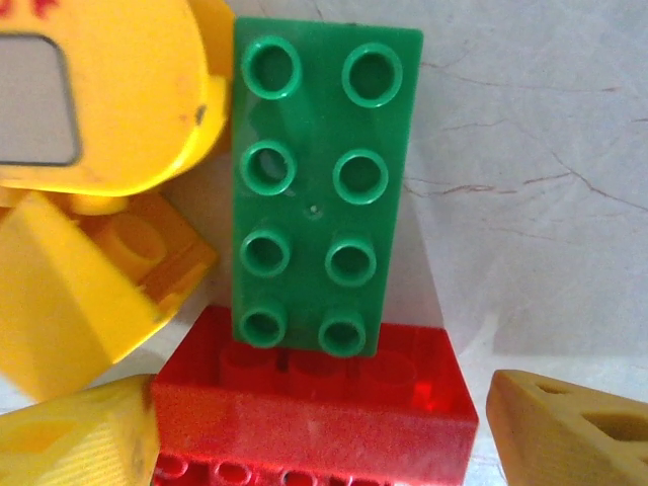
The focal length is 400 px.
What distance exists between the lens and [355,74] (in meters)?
0.065

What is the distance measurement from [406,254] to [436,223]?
1.0cm

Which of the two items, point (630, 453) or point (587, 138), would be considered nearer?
point (630, 453)

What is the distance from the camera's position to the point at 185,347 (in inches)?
3.40

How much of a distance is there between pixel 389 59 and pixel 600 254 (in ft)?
0.230

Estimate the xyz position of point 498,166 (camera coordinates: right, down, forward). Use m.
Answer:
(0.040, -0.017, 0.087)

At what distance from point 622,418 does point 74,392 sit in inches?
4.04

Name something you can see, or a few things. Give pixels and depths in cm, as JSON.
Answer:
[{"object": "red brick", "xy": [314, 410], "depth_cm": 7.4}, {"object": "green eight-stud brick", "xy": [319, 182], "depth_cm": 7.1}]

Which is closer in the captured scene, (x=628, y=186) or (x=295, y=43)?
(x=295, y=43)

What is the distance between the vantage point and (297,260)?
0.252 feet

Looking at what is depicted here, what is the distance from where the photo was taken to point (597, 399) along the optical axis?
0.240 ft

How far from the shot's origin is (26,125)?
0.061 m

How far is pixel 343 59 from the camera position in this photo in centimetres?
6.5

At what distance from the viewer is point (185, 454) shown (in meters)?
0.079

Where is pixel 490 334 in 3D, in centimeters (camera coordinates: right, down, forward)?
(4.4, 2.3, 10.2)

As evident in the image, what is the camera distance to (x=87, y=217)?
7.2 centimetres
